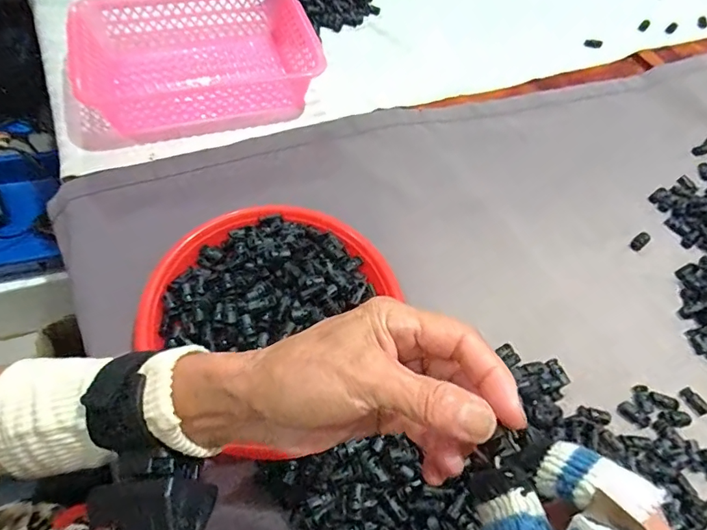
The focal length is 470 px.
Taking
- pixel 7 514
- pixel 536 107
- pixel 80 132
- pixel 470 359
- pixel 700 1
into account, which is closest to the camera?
pixel 470 359

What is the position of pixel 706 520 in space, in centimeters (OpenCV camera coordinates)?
(30.7, 22.2, 45.3)

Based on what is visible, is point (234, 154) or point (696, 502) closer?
point (696, 502)

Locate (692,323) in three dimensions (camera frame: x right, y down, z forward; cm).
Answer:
(38.0, 6.4, 56.7)

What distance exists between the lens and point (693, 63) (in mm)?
827

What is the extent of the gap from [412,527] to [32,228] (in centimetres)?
81.4

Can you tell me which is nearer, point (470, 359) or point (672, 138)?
point (470, 359)

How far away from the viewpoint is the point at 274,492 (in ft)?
1.336

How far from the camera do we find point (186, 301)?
460 mm

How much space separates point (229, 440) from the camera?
0.240 m

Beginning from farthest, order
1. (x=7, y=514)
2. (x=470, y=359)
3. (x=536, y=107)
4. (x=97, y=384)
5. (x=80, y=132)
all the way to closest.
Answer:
(x=536, y=107) > (x=80, y=132) > (x=7, y=514) > (x=97, y=384) > (x=470, y=359)

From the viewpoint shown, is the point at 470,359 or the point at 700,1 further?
the point at 700,1

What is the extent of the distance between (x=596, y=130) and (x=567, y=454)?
2.117 feet

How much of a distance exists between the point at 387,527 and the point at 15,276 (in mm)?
754

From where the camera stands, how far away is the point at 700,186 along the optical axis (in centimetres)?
68.3

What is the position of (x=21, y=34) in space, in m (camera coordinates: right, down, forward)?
(-0.565, -0.391, 0.733)

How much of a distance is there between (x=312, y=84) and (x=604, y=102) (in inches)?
17.84

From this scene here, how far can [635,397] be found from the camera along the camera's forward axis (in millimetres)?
507

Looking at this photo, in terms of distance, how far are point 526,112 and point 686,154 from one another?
244 mm

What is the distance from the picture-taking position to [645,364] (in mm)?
529

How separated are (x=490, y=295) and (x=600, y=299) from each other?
12.9cm

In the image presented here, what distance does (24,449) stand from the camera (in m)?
0.262

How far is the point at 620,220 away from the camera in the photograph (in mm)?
631
